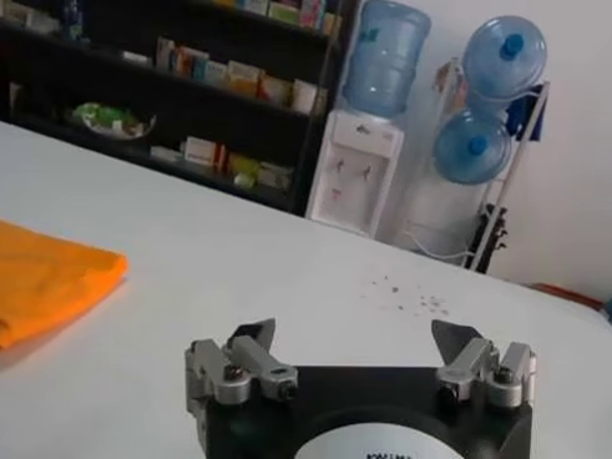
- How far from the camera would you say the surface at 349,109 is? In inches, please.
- ~65.0in
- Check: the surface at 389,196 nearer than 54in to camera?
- No
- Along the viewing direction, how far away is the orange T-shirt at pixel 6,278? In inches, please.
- ~14.6in
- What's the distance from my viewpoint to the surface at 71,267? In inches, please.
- ~15.9in
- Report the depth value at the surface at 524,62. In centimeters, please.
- ~127.2cm
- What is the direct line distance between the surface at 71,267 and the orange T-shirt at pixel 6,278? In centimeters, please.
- ~4.9cm
